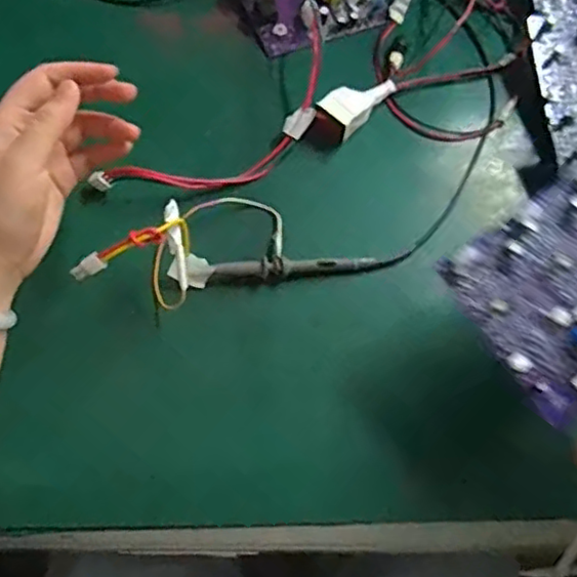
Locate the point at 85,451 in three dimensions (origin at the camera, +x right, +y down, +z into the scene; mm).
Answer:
(-134, 107, 430)

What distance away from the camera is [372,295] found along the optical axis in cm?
46.9

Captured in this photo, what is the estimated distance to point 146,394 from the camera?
1.465ft

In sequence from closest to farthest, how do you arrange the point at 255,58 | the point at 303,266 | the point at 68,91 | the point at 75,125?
the point at 68,91 < the point at 75,125 < the point at 303,266 < the point at 255,58

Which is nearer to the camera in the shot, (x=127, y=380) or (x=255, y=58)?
(x=127, y=380)

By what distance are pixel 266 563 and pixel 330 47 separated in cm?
51.4

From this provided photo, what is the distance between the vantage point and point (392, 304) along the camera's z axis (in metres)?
0.468

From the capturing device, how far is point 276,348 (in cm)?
46.3

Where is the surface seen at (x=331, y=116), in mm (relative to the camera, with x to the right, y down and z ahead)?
(34, -135, 511)

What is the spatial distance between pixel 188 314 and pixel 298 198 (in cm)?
12.6

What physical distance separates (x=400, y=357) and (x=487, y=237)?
0.369 ft

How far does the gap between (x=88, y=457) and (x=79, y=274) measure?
124 mm

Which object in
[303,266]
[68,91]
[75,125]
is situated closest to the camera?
[68,91]

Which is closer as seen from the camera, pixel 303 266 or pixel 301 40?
pixel 303 266

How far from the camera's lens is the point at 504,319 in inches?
15.21

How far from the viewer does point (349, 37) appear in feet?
1.848

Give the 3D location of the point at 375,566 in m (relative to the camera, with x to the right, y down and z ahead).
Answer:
(0.080, 0.256, 0.611)

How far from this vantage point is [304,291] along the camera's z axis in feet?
1.545

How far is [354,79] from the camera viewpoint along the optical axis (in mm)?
558

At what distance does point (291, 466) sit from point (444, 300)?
0.157m

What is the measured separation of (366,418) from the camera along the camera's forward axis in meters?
0.458

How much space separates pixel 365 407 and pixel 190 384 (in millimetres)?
123

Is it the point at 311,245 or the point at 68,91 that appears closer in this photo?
the point at 68,91
